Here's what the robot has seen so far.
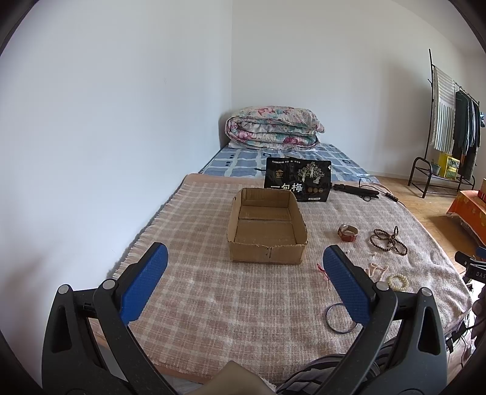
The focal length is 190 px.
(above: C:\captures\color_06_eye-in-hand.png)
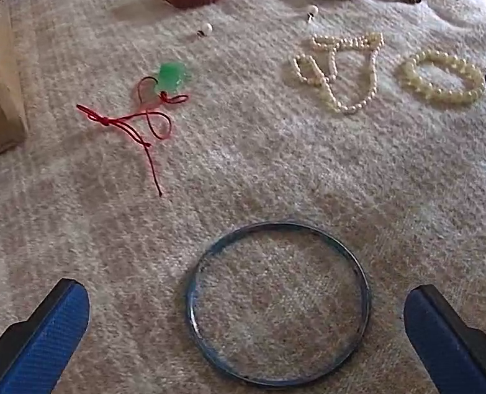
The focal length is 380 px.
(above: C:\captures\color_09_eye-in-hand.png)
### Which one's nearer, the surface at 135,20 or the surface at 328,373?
Should be the surface at 328,373.

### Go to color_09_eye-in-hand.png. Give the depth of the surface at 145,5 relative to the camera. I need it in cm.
Depth: 27.9 centimeters.

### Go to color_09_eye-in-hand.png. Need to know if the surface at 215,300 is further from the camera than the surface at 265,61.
no

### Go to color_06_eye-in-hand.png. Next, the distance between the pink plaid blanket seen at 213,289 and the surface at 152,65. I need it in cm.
It comes to 62.0 centimeters.

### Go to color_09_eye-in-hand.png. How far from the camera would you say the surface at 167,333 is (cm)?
I'd estimate 13.4 centimeters.

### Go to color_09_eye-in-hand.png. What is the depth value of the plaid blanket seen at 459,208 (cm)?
About 16.3 centimeters from the camera.

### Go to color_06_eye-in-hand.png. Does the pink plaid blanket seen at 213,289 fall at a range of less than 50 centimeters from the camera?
yes

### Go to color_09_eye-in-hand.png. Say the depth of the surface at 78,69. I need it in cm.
22.7 centimeters from the camera.

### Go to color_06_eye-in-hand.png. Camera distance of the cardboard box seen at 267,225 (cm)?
I'd estimate 51.4 centimeters.

